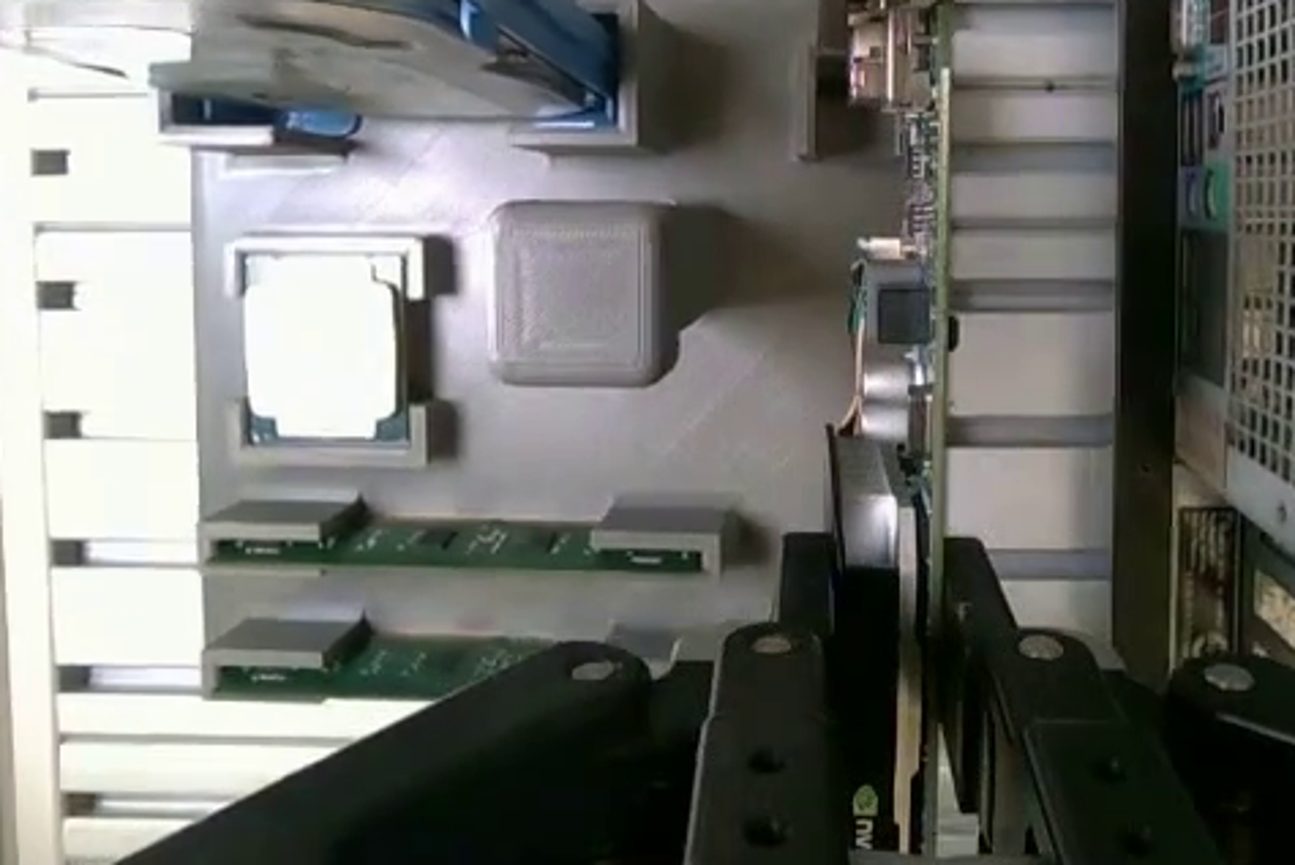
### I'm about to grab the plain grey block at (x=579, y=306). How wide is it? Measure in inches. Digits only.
1.1

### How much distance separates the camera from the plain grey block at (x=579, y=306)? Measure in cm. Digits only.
16.6

